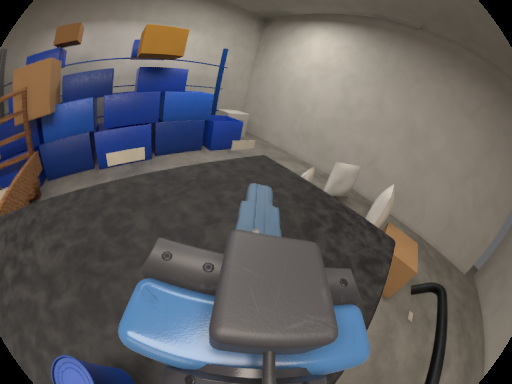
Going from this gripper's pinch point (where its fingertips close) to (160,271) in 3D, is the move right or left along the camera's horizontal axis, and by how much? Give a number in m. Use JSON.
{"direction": "left", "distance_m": 0.037}

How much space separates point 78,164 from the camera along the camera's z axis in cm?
141.6

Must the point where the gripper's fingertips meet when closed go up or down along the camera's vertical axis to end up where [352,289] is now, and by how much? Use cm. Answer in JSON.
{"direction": "down", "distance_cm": 4.0}

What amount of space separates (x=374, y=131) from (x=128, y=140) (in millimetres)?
3546

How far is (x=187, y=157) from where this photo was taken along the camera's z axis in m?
2.405

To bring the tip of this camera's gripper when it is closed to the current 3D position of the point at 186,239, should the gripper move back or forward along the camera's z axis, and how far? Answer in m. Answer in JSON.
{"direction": "forward", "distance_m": 0.240}

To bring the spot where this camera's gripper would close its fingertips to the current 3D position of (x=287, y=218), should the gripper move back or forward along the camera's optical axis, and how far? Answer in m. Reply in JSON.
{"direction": "forward", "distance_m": 0.400}

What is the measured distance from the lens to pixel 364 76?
6.833 feet

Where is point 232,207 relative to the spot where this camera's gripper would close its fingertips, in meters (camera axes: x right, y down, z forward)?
(-0.075, 0.043, 0.388)

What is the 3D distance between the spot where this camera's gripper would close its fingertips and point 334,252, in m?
0.419

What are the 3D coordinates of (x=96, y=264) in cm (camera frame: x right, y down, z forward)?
(-35.0, 15.9, 25.3)

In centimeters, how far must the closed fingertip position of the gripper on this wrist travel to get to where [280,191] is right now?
54.7

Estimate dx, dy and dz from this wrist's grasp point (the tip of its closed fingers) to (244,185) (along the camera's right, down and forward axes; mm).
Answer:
(-45, -30, 517)

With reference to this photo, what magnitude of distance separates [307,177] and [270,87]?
287.9 centimetres

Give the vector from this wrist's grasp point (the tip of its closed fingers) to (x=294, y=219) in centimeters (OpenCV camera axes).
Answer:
(12.4, 8.4, 40.4)

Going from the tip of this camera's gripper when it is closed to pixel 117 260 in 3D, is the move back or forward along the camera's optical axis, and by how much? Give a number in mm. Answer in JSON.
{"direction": "forward", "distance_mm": 127}

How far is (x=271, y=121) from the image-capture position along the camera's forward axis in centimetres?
376.3

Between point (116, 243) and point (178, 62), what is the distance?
3.699 m

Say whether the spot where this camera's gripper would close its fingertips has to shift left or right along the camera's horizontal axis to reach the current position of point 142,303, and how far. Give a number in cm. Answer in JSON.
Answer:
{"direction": "left", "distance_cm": 3.9}

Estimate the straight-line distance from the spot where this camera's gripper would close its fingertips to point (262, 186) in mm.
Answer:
14
